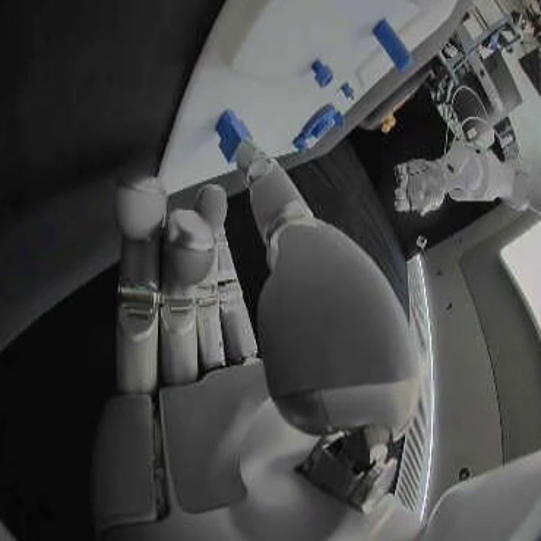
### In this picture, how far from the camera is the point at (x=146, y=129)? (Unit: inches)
I'd estimate 3.6 inches.

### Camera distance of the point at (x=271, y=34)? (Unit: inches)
2.7 inches, roughly.

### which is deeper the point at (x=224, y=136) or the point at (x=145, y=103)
The point at (x=224, y=136) sits farther back.

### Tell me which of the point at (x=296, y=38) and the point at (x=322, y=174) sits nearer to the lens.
The point at (x=296, y=38) is closest.

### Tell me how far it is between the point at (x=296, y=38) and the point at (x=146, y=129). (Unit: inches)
About 3.8 inches apart.

